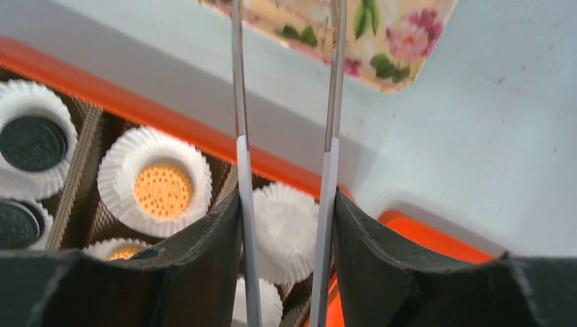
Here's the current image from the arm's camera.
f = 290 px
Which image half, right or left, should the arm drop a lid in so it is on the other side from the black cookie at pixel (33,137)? right
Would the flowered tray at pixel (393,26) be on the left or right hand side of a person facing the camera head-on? left
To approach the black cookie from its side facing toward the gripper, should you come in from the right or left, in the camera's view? right
